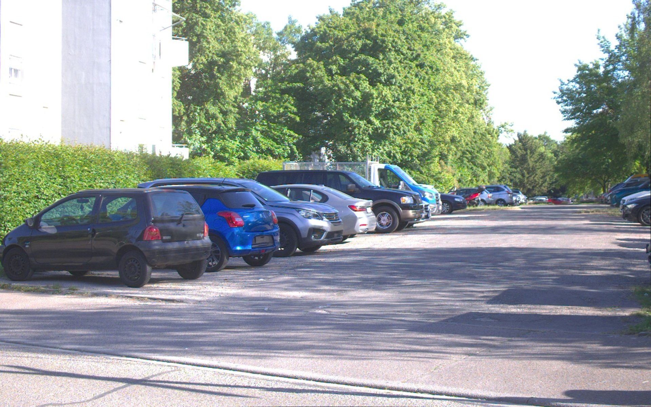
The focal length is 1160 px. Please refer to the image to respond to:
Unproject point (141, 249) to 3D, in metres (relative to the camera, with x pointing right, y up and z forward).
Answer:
(-2.73, -0.75, 17.43)

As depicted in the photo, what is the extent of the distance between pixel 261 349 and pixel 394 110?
65.6 metres

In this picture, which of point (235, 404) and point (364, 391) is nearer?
point (235, 404)

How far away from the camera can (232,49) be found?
71859mm

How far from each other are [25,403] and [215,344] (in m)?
3.36

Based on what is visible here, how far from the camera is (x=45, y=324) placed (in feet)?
44.2

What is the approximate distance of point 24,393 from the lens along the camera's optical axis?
9162 mm

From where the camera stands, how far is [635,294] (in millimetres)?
15147

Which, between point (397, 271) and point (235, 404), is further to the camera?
point (397, 271)

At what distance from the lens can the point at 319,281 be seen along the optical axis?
56.5 ft

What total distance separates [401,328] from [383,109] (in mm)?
63520

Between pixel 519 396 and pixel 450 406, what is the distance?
64 cm

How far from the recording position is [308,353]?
11162 mm

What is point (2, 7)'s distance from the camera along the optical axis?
42.3 meters

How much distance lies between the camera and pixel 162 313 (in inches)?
553

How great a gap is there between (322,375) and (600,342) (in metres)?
3.00

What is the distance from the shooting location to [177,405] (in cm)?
866

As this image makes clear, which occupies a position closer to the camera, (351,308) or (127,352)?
(127,352)

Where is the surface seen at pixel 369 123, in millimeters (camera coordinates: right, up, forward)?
(3017, 4908, 75582)

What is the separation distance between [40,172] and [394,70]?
49.9 metres

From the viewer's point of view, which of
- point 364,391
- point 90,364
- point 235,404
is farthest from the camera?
point 90,364

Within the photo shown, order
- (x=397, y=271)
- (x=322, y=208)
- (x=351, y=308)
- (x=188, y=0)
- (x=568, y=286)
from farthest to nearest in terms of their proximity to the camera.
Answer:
(x=188, y=0) → (x=322, y=208) → (x=397, y=271) → (x=568, y=286) → (x=351, y=308)

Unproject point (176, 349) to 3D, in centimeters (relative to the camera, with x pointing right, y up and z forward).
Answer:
(-147, -149, 1163)
